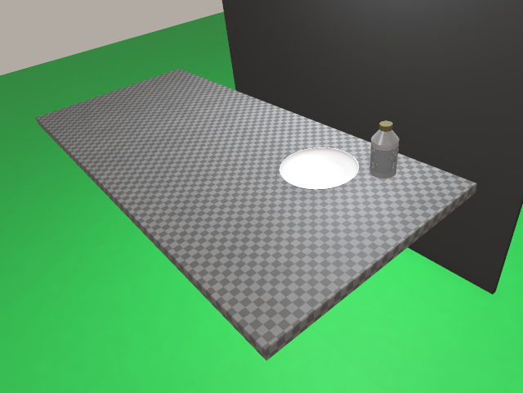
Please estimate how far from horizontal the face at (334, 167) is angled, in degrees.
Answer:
2 degrees
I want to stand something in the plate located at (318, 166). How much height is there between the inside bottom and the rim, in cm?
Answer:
2.1 centimeters
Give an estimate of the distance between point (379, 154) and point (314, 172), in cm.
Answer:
17.4 centimeters
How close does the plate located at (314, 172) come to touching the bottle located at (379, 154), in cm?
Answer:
2.8 centimeters
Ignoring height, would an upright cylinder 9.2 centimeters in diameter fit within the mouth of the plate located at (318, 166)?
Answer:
yes
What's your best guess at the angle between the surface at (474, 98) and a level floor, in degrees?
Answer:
90 degrees
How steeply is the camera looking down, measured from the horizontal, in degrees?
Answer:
35 degrees
